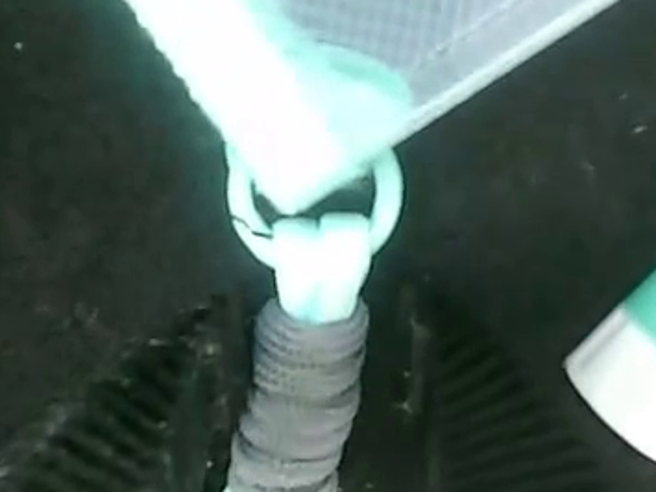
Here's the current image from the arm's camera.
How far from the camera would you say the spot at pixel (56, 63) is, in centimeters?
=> 12.3
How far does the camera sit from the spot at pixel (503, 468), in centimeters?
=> 9.7
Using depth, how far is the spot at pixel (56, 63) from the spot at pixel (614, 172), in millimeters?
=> 85
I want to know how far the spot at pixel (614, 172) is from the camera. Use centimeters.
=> 12.5
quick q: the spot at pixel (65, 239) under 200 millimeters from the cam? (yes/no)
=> Yes.
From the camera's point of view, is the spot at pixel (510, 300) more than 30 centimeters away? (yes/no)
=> No.
